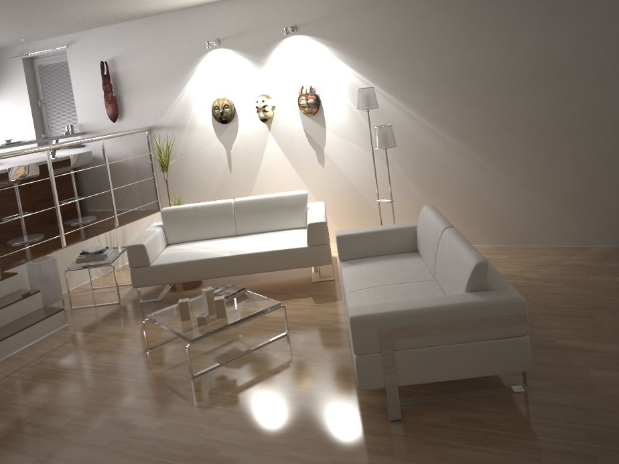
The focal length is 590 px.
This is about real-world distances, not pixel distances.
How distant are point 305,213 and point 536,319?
238cm

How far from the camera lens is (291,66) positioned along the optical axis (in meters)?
6.08

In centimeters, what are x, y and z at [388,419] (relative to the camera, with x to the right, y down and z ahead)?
(41, 96, 322)

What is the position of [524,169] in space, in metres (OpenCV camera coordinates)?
(1.98, -0.57, 5.40)

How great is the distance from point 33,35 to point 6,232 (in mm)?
2428

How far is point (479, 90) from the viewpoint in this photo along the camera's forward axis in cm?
535

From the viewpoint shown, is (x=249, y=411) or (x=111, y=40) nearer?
(x=249, y=411)

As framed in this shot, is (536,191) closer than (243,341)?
No

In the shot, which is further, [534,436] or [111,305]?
[111,305]

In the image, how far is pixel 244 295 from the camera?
455 cm

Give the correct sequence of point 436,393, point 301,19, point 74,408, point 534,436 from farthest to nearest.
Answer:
point 301,19 > point 74,408 > point 436,393 > point 534,436

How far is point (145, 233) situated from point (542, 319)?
348 centimetres

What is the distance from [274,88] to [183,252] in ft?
6.78

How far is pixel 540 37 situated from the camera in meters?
5.01

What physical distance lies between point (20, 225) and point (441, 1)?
5.40 meters

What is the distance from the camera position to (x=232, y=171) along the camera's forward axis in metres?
6.76

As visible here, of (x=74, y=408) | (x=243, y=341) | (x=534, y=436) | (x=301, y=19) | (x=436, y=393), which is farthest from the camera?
(x=301, y=19)

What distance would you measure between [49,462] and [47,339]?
1.85 metres

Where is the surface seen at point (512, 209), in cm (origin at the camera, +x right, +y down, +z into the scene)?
(191, -22, 555)

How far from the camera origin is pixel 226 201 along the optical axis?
19.0 feet

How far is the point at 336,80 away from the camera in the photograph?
5913 mm

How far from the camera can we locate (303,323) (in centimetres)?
454

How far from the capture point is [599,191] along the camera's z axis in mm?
5188
